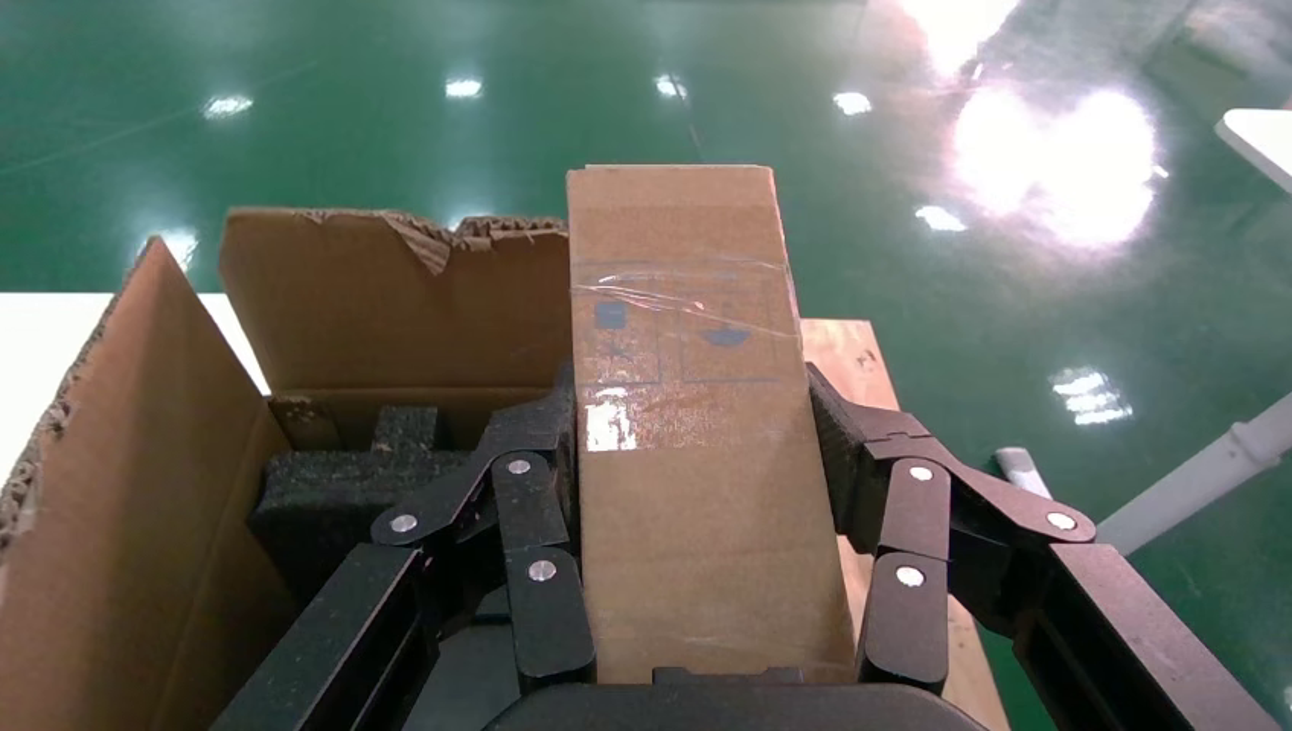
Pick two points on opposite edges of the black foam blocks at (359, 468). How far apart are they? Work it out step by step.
Actual size: about 13.7 cm
Opposite edges: (265, 551), (428, 408)
Apparent size = sqrt((428 - 265)^2 + (551 - 408)^2) = 217 px
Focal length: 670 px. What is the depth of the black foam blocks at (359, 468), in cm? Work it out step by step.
Distance from the camera = focal length * actual size / apparent size = 670 * 13.7 / 217 = 42.3 cm
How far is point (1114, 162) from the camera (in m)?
2.213
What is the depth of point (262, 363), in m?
0.426
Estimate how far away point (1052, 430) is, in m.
1.525
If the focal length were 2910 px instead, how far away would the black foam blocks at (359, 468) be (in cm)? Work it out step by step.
Distance from the camera = focal length * actual size / apparent size = 2910 * 13.7 / 217 = 183.7 cm
